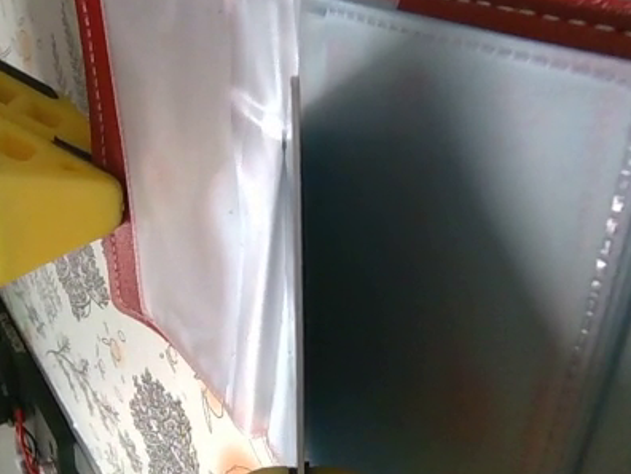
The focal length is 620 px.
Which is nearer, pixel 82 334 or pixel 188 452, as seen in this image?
pixel 188 452

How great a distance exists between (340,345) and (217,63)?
5.7cm

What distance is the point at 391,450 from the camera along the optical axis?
103mm

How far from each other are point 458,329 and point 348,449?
0.04 meters

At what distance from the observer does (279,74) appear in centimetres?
10.4

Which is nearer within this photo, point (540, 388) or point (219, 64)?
point (540, 388)

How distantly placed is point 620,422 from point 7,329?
0.41 m

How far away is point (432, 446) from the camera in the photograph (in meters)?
0.09

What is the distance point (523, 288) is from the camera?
0.249 feet

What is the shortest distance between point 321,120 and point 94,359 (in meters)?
0.20

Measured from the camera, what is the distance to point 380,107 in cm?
8.8

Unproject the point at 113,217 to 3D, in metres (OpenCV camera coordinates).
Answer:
(-0.055, -0.005, 0.167)

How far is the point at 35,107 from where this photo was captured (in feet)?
0.56

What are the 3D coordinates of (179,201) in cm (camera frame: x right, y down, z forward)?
(-3.2, -0.8, 14.4)

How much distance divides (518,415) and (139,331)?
153mm

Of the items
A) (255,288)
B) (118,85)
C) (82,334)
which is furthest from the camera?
(82,334)

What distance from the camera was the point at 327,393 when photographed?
0.370 feet

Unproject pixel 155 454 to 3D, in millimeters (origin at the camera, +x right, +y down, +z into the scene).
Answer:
(-59, 80, 225)

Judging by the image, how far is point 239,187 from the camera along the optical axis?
0.12 metres

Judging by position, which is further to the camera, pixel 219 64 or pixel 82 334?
pixel 82 334

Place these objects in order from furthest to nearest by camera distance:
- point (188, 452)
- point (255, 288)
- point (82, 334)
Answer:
point (82, 334), point (188, 452), point (255, 288)

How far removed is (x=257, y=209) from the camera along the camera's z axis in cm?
11.9
